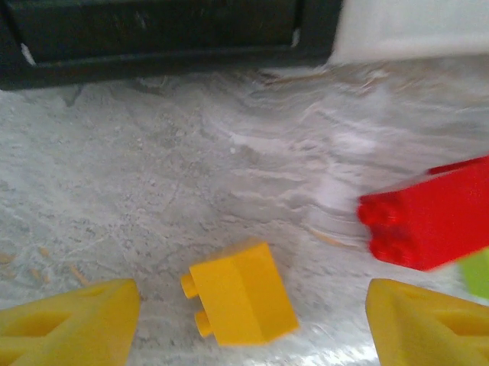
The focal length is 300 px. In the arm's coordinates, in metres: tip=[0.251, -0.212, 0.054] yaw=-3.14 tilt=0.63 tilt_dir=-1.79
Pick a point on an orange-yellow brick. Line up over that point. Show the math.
Orange-yellow brick: pixel (241, 293)
Spot straight below the gripper: (248, 291)
Error right in the picture ≈ -0.002 m
Error up in the picture ≈ -0.001 m
Picture right, in the arm's axes = (cos(yaw), sin(yaw)) = (cos(-3.14), sin(-3.14)) = (-1.000, -0.002)
Picture up, in the arm's axes = (-sin(yaw), cos(yaw)) = (0.002, -1.000)
Move = error right × picture right + error up × picture up = -0.002 × (-1.000, -0.002) + (-0.001) × (0.002, -1.000) = (0.002, 0.001) m
Goal = tip + move = (0.251, -0.212) + (0.002, 0.001) = (0.253, -0.211) m
Length of the move = √(0.002² + 0.001²) = 0.002 m
Lined up to begin with (within 0.02 m)? 0.002 < 0.02, so yes
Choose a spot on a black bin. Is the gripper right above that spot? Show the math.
Black bin: pixel (153, 30)
Spot straight below the gripper: (248, 291)
Error right in the picture ≈ -0.034 m
Error up in the picture ≈ 0.085 m
Picture right, in the arm's axes = (cos(yaw), sin(yaw)) = (cos(-3.14), sin(-3.14)) = (-1.000, -0.002)
Picture up, in the arm's axes = (-sin(yaw), cos(yaw)) = (0.002, -1.000)
Move = error right × picture right + error up × picture up = -0.034 × (-1.000, -0.002) + 0.085 × (0.002, -1.000) = (0.034, -0.085) m
Goal = tip + move = (0.251, -0.212) + (0.034, -0.085) = (0.285, -0.297) m
Length of the move = √(0.034² + (-0.085)²) = 0.092 m
Lined up (within 0.02 m)? 0.092 ≥ 0.02, so no
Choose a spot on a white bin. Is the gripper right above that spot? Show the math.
White bin: pixel (412, 27)
Spot straight below the gripper: (248, 291)
Error right in the picture ≈ 0.061 m
Error up in the picture ≈ 0.097 m
Picture right, in the arm's axes = (cos(yaw), sin(yaw)) = (cos(-3.14), sin(-3.14)) = (-1.000, -0.002)
Picture up, in the arm's axes = (-sin(yaw), cos(yaw)) = (0.002, -1.000)
Move = error right × picture right + error up × picture up = 0.061 × (-1.000, -0.002) + 0.097 × (0.002, -1.000) = (-0.061, -0.097) m
Goal = tip + move = (0.251, -0.212) + (-0.061, -0.097) = (0.190, -0.309) m
Length of the move = √((-0.061)² + (-0.097)²) = 0.115 m
Lined up (within 0.02 m)? 0.115 ≥ 0.02, so no
